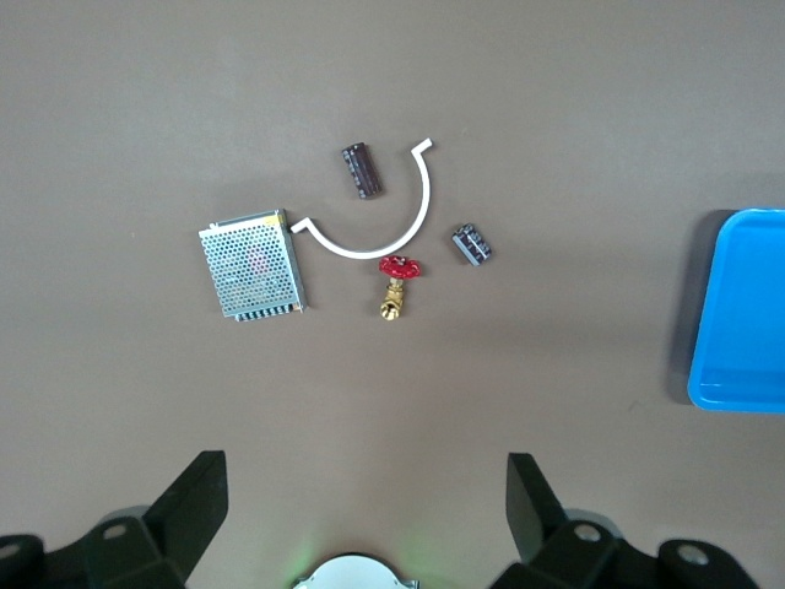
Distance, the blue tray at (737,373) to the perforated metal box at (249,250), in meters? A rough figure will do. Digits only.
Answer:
0.67
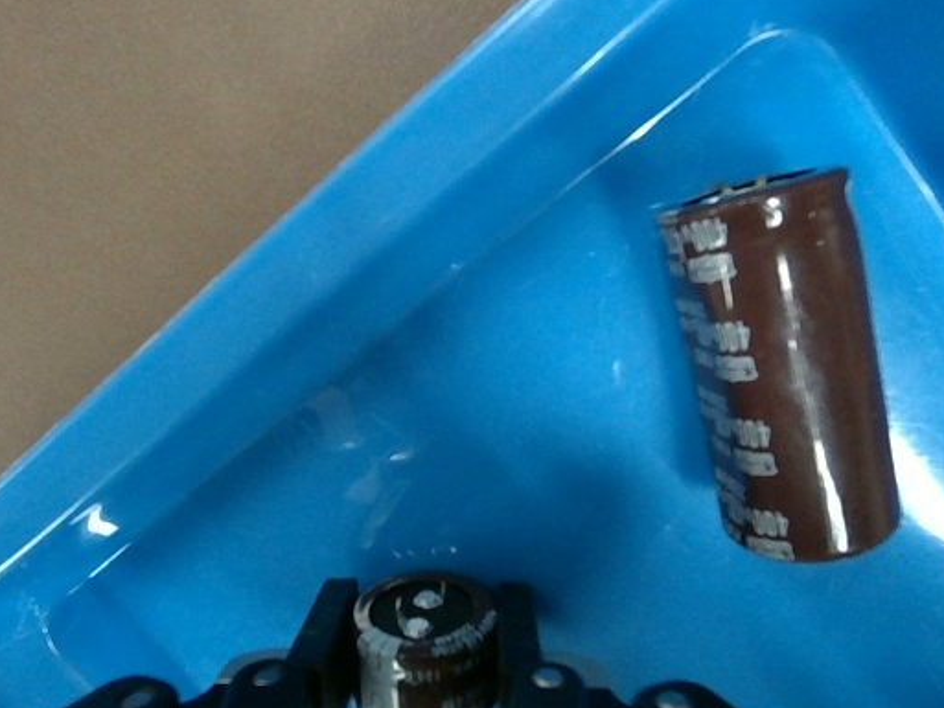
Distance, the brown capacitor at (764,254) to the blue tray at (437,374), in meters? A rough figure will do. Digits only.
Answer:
0.06
